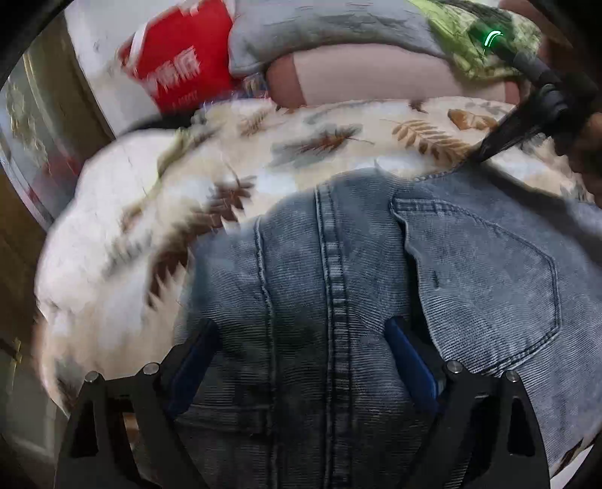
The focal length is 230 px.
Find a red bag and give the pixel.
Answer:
(181, 55)

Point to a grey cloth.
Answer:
(324, 34)

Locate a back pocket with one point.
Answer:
[489, 286]

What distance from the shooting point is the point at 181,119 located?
1.649ft

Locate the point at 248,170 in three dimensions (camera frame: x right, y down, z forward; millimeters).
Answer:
(-66, -112, 275)

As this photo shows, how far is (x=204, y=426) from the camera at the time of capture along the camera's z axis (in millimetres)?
71

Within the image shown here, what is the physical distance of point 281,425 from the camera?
69mm

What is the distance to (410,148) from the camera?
23.6cm

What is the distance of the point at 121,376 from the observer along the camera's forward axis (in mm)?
119

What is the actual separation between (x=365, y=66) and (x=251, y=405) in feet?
2.146

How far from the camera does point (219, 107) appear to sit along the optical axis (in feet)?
1.626

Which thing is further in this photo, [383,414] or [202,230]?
[202,230]

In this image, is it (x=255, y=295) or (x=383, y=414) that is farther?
(x=255, y=295)

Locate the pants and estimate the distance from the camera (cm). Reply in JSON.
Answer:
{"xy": [376, 282], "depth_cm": 9.4}

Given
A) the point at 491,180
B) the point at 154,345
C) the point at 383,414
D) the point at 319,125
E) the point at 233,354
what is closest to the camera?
the point at 383,414

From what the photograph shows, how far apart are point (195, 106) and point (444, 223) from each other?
0.700 meters

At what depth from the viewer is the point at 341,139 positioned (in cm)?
27.9

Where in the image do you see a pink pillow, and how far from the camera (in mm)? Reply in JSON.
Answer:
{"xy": [376, 78], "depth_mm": 424}

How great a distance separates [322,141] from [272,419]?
1.027ft

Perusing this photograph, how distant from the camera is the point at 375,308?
3.50 inches

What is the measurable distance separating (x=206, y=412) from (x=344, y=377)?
2.34 inches

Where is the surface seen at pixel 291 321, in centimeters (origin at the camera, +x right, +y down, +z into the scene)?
(-0.3, 2.6, 9.4)
